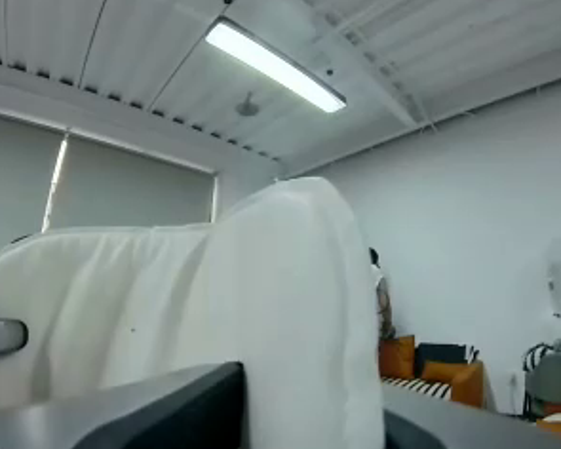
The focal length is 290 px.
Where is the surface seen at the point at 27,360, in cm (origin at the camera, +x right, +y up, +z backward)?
(-17.2, -9.3, -14.4)

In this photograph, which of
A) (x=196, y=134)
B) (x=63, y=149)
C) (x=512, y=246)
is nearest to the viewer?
(x=512, y=246)

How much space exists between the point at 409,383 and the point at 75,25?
148.21 inches

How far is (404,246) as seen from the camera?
2702mm

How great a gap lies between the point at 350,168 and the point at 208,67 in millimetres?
1947

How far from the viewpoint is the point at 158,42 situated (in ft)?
6.155

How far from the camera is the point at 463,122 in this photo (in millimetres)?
2412

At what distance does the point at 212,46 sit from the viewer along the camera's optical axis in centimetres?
196.4

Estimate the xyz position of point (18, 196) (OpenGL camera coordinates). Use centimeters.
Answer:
(-243.3, 26.8, -207.4)

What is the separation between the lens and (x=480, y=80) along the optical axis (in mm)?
2157

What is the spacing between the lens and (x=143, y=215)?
113.53 inches

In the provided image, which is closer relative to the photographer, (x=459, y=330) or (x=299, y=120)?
(x=459, y=330)

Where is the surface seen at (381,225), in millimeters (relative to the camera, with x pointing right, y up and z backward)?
(1054, -8, -2922)

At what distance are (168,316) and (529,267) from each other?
2.645 m

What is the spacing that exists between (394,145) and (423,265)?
1.304 metres

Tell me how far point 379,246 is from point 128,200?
2.674 metres

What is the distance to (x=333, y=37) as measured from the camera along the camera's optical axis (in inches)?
68.41

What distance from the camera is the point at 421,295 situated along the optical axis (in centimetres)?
248.1

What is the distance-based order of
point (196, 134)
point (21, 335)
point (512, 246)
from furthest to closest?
point (196, 134) → point (512, 246) → point (21, 335)

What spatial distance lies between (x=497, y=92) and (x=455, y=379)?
2.318 m

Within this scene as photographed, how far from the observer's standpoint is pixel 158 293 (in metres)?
0.176

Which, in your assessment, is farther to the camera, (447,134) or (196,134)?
(196,134)
